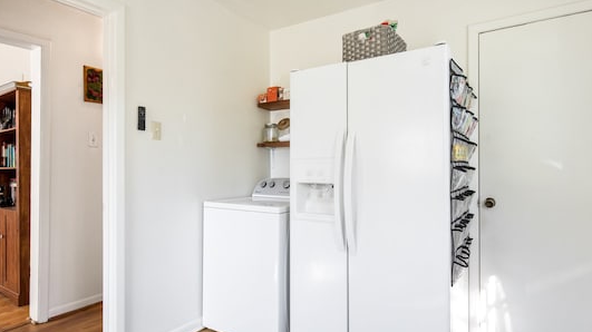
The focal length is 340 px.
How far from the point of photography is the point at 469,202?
7.31 feet

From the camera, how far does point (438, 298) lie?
5.34ft

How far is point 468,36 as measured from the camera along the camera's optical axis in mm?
2260

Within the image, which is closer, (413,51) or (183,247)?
(413,51)

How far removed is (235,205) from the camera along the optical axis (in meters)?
2.34

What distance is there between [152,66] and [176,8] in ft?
1.59

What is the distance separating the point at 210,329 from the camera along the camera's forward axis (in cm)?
251

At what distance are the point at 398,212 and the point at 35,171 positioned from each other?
9.00ft

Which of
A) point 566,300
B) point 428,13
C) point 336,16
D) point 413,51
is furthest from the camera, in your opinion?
point 336,16

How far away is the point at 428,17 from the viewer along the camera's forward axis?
2406 millimetres

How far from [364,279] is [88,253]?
2.45m

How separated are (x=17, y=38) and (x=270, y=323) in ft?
9.09

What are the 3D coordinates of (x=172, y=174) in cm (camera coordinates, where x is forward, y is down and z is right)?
(234, 6, -84)

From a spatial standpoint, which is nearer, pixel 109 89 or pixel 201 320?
pixel 109 89

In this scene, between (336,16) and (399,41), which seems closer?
(399,41)

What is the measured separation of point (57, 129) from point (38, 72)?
0.45m

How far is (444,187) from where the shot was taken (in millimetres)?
1610

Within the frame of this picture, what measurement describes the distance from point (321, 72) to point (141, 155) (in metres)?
1.23

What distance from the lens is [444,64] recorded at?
5.25 feet

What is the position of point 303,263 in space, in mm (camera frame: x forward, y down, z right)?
(2065, 592, 50)

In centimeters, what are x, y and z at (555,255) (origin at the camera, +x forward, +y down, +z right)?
(203, 55, 159)

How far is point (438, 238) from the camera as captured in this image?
64.1 inches

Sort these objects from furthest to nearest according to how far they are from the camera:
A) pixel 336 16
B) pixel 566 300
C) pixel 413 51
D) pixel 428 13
pixel 336 16 > pixel 428 13 > pixel 566 300 > pixel 413 51
